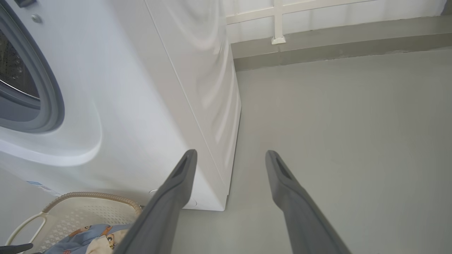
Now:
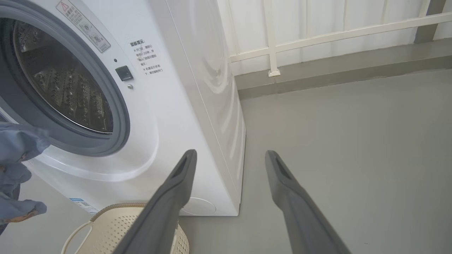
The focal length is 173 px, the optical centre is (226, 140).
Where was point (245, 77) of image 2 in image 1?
[243, 44]
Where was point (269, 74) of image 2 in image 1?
[273, 41]
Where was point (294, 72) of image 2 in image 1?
[301, 40]
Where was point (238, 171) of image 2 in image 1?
[228, 156]
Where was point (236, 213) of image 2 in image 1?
[221, 208]
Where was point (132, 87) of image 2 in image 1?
[39, 20]
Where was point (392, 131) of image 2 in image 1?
[414, 116]
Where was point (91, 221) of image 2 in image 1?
[43, 212]
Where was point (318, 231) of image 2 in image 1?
on the gripper
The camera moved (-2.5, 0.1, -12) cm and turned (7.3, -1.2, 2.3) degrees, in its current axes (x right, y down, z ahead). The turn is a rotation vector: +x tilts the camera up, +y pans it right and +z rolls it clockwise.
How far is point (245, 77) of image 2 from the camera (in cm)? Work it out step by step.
Match in image 1: (243, 44)
Lens distortion: small
With the camera's turn undone = (243, 44) rotated by (-7.3, 1.2, -2.3) degrees = (242, 70)
Parallax in y = 70 - 77 = -7 px, too small to triangulate
Estimated depth ≈ 125.9 cm
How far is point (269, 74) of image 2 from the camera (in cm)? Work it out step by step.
Match in image 1: (273, 41)
Lens distortion: small
With the camera's turn undone = (273, 41) rotated by (-7.3, 1.2, -2.3) degrees = (271, 66)
Parallax in y = 66 - 74 = -8 px, too small to triangulate
Estimated depth ≈ 114.5 cm
